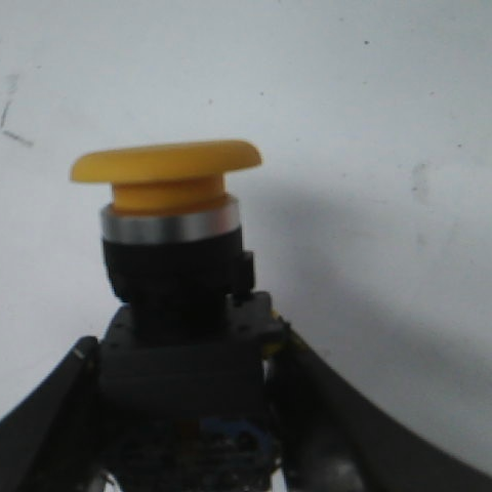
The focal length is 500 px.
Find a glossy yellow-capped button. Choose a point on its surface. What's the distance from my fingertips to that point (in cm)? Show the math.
Where the fingertips would meet: pixel (191, 372), depth ≈ 11.7 cm
Glossy yellow-capped button: pixel (173, 176), depth ≈ 8.9 cm
Ahead = object depth - fingertip depth = 8.9 - 11.7 = -2.8 cm
Right of the fingertips ≈ -0.4 cm
Down from the fingertips ≈ -4.2 cm
Straight-line distance = √(ahead² + right² + down²) = √((-2.8)² + (-0.4)² + (-4.2)²) = 5.1 cm
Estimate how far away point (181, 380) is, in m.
0.095
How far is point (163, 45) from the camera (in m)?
0.227
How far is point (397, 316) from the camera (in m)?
0.208
